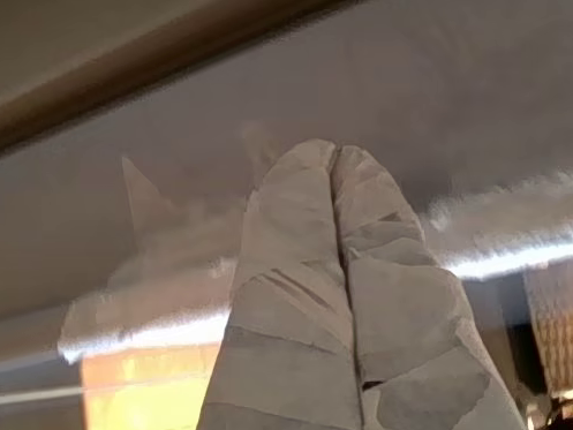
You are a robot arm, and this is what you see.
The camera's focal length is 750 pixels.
Query: Checking: how far is point (487, 46) from my camera right now in centimeters? Round it. Leave out the unit.
Result: 14
Query: Please report the distance between the lens and point (472, 51). Use centimeters. Round it. Leave out the unit.
Result: 15
Query: Which has the larger depth value, point (342, 125) or point (548, 30)?
Result: point (342, 125)
Query: Say how far point (342, 125) is from point (472, 51). Use centimeters. Round it. Leave out the unit.
Result: 3
